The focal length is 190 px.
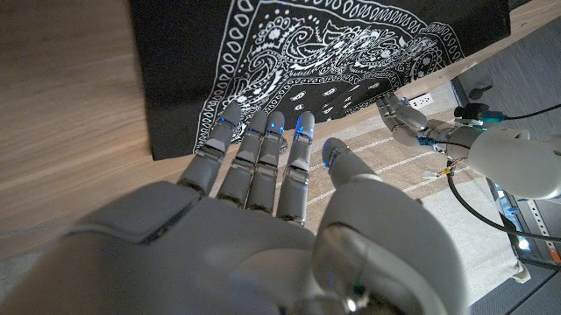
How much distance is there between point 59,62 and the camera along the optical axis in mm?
101

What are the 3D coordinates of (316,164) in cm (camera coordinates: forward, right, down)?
(78.6, 13.3, -0.1)

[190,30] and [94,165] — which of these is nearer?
[190,30]

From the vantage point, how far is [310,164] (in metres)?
0.783

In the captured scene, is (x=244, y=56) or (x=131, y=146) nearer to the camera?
(x=244, y=56)

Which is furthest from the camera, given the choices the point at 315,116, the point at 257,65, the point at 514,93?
the point at 514,93

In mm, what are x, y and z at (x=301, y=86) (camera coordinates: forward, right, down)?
(245, 23, -91)

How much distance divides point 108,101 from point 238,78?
0.097 metres

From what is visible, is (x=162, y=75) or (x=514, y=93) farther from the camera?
(x=514, y=93)

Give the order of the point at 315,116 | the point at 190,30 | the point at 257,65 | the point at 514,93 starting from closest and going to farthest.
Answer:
1. the point at 190,30
2. the point at 257,65
3. the point at 315,116
4. the point at 514,93

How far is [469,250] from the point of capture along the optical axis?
81.4 cm

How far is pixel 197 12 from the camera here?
10.6cm

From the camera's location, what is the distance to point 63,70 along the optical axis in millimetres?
106

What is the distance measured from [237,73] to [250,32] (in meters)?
0.040

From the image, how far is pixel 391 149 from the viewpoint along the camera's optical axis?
0.846 metres

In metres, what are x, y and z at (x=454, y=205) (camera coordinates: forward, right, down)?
(0.842, 0.738, 0.163)

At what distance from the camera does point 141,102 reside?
15.5 centimetres

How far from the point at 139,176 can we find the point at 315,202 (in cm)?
58.4

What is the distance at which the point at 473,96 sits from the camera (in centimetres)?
156.1

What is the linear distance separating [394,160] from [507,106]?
4.388 feet

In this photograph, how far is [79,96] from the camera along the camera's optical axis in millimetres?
126

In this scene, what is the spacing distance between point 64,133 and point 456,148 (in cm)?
51.2

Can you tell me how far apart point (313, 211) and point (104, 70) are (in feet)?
2.330
